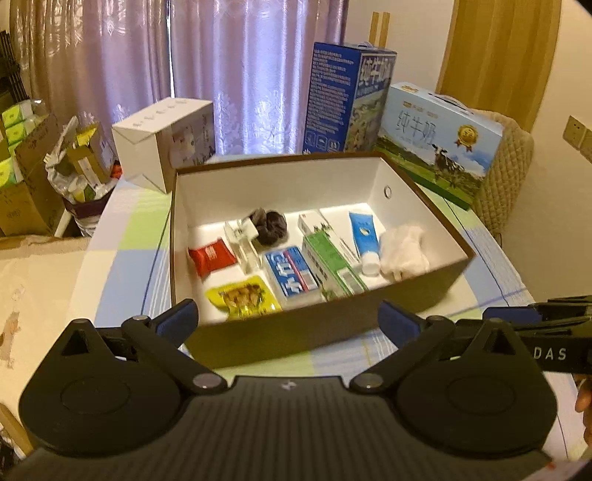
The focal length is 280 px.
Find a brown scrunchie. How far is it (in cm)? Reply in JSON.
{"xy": [272, 228], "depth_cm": 41.8}
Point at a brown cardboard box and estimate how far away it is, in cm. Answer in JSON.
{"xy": [93, 161], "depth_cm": 77.9}
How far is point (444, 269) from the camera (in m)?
0.270
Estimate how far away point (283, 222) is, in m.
0.420
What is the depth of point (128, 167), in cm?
49.2
